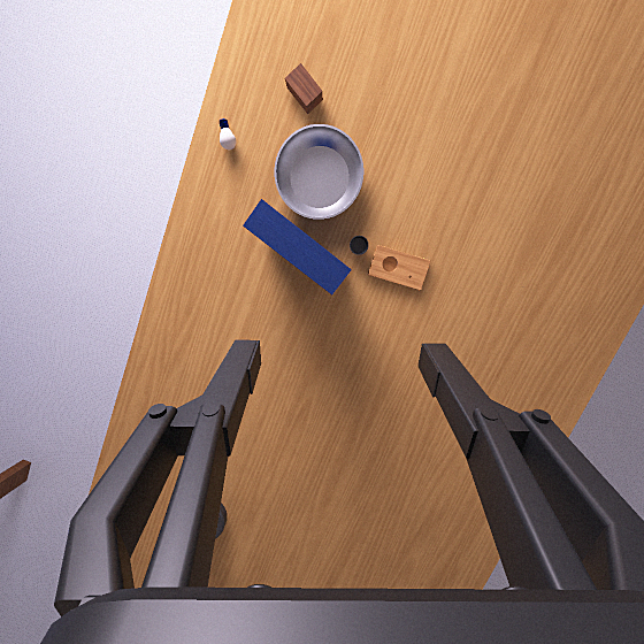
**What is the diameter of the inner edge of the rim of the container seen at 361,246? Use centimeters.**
2.9

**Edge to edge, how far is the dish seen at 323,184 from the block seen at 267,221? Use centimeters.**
1.9

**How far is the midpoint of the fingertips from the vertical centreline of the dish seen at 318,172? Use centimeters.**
18.2

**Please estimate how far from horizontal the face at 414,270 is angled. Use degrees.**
1

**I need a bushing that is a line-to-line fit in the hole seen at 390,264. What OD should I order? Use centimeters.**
2.6

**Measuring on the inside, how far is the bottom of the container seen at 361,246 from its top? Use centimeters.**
1.8

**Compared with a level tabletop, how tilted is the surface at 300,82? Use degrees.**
0

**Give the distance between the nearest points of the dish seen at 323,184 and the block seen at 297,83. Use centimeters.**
3.0

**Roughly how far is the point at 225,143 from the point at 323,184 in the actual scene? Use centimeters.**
16.3

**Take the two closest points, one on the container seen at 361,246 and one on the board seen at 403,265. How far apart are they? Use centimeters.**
1.5

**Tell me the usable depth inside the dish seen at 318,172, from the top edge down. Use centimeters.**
2.7

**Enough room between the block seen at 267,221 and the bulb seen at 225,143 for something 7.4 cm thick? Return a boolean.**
true

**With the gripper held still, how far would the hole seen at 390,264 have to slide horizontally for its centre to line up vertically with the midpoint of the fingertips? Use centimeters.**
10.2

